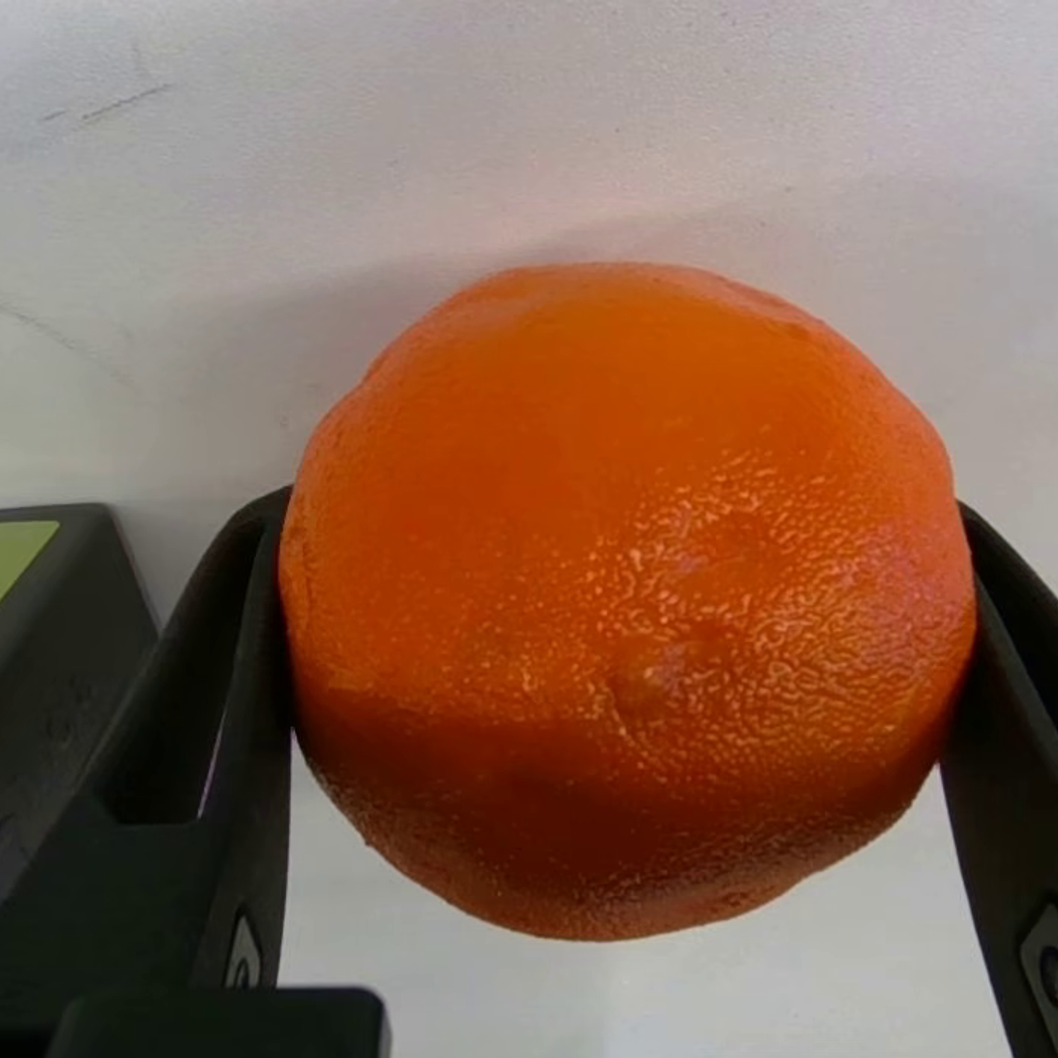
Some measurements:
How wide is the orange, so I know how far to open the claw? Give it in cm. Roughly 6.4 cm
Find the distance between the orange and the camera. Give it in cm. Roughly 8.0 cm
